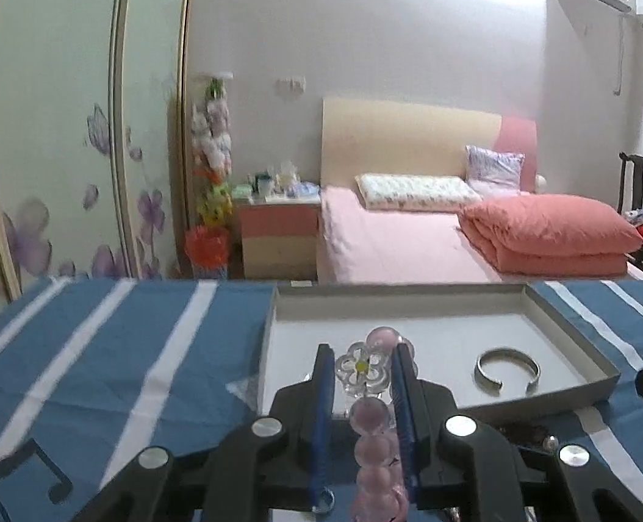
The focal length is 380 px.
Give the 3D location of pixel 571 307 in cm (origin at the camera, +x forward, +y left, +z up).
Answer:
(44.6, -35.4, -6.6)

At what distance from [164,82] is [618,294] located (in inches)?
85.45

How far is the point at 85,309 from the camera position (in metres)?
0.426

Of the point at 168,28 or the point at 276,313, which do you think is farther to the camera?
the point at 168,28

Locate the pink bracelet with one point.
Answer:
[376,467]

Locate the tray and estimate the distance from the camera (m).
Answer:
[573, 338], 0.335 m

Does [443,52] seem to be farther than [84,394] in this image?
Yes

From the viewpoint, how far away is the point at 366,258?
1373mm

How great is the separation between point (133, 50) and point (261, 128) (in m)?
0.995

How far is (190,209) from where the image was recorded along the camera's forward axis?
2296 mm

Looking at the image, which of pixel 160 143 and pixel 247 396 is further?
pixel 160 143

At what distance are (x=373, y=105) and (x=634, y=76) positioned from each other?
2378mm

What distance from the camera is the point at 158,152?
6.051 feet

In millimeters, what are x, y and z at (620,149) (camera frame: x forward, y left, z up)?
(2295, -2460, 963)

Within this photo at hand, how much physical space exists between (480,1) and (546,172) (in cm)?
134.7

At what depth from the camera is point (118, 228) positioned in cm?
147.5

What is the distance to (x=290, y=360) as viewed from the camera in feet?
1.160

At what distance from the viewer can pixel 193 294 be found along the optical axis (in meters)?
0.476

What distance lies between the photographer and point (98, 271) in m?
1.296
